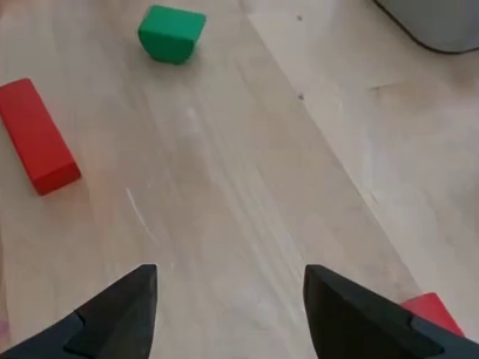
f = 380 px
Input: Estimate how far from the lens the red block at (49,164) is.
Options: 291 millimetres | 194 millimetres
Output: 194 millimetres
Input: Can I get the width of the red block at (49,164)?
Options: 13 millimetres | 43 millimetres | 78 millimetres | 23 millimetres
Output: 23 millimetres
